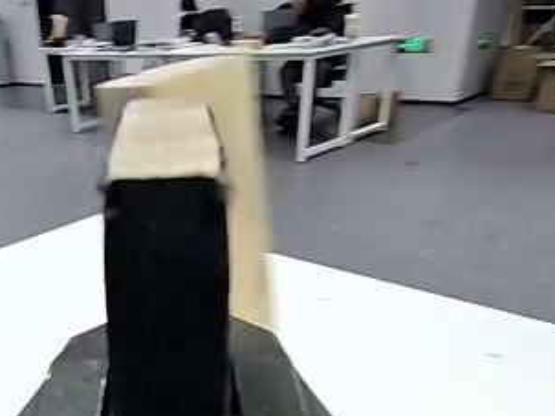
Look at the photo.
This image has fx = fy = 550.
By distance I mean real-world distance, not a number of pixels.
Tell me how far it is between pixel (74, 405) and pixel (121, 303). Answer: Around 0.7 in, point to point.
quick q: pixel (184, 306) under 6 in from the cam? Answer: Yep
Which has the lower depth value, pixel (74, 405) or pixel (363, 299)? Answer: It looks like pixel (74, 405) is nearer.
